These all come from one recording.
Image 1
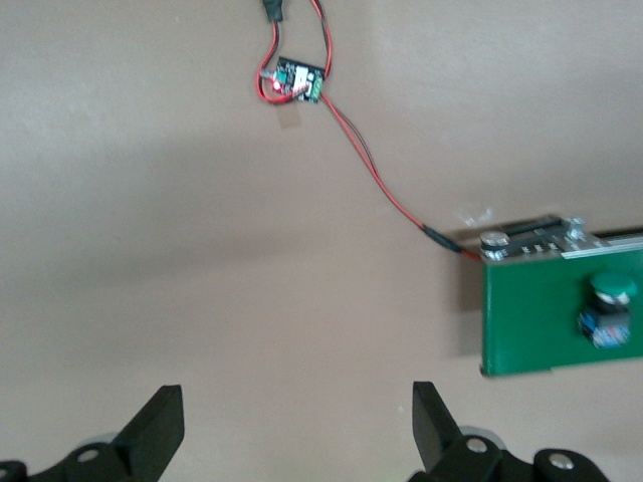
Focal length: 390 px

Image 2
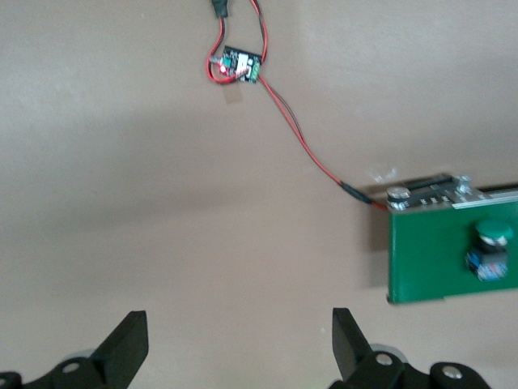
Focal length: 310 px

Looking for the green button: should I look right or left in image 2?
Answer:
right
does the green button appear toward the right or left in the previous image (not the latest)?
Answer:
right
